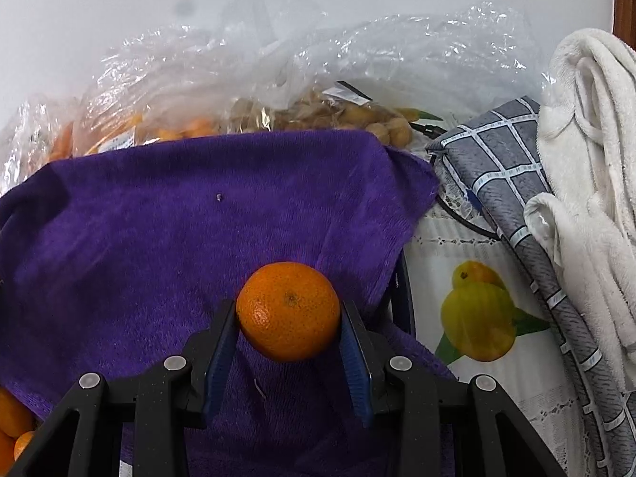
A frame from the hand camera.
**Is it true that the part of the grey checked cloth at column 491, row 157 is anywhere but the left half of the image?**
yes

**If the grey checked cloth at column 491, row 157 were shoved to the right across the picture, would it head toward the middle or the edge?**
the edge

